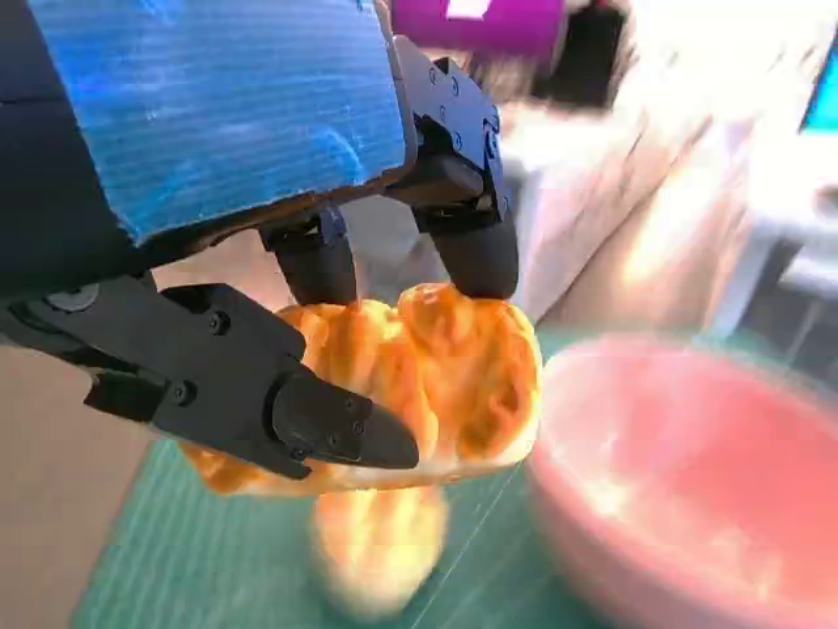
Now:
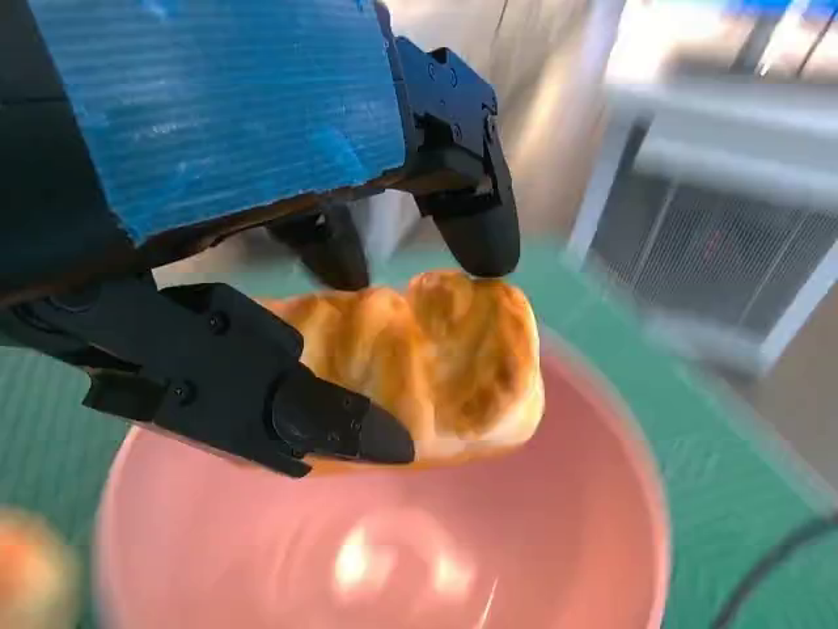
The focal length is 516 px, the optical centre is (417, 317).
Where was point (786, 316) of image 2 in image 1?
out of view
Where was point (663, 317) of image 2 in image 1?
hidden
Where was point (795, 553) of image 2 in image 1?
out of view
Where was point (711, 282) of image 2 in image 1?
out of view
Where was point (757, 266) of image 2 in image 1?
out of view
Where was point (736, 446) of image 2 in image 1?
out of view
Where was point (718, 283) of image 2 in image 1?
out of view
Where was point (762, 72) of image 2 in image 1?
out of view
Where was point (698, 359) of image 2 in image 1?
out of view
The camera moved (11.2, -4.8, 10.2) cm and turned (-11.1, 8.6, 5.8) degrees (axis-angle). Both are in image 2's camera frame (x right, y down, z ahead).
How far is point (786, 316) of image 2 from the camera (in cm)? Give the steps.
In image 1: out of view, so can't triangulate
Depth ~ 109.3 cm
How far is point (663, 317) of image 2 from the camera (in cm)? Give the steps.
In image 1: hidden, so can't triangulate
Depth ~ 121.4 cm
